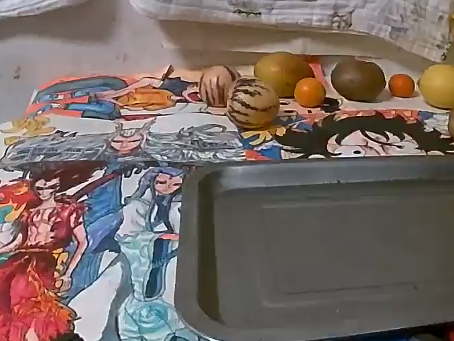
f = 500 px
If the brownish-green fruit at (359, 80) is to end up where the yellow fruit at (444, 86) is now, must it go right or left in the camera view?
right
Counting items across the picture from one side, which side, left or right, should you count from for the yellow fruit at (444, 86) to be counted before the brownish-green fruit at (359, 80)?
right
